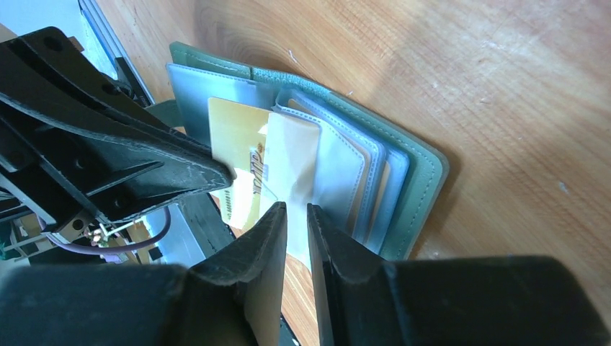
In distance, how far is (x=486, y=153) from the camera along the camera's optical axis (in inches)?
3.55

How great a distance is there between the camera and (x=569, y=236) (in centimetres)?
8.1

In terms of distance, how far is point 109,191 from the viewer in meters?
0.17

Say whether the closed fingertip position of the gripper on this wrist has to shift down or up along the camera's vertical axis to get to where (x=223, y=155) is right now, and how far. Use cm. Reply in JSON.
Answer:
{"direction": "up", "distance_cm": 2.6}

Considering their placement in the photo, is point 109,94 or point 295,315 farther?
point 295,315

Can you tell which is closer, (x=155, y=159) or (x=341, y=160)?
(x=341, y=160)

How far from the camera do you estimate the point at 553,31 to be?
0.07 m

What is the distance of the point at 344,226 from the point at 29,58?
17.2cm

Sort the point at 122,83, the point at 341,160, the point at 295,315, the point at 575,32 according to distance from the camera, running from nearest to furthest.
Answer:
the point at 575,32, the point at 341,160, the point at 295,315, the point at 122,83

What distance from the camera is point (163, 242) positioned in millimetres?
663

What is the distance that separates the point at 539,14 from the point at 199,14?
19.0 centimetres

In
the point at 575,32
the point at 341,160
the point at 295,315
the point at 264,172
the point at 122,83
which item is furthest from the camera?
the point at 122,83

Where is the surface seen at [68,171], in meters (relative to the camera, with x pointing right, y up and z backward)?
(-0.122, 0.000, -0.160)

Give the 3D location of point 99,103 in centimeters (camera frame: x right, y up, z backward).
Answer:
(-10.4, 3.5, -15.8)

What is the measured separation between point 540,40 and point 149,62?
344 mm

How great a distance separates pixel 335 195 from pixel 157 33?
243mm

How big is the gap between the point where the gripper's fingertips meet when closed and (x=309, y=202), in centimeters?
1.0

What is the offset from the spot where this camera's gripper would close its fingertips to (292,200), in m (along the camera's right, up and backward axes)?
(0.001, 0.003, -0.007)

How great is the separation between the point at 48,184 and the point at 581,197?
0.744 ft

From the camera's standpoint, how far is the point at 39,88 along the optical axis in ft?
0.47

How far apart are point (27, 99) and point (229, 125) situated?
0.09m

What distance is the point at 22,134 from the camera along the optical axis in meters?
0.15

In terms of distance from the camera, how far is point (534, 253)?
0.09 metres

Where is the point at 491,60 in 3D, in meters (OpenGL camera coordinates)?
(0.050, 0.029, -0.081)

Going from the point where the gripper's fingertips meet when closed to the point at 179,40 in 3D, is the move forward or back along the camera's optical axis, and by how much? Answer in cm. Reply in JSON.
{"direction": "forward", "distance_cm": 9.1}

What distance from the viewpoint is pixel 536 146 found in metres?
0.08

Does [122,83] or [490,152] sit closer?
[490,152]
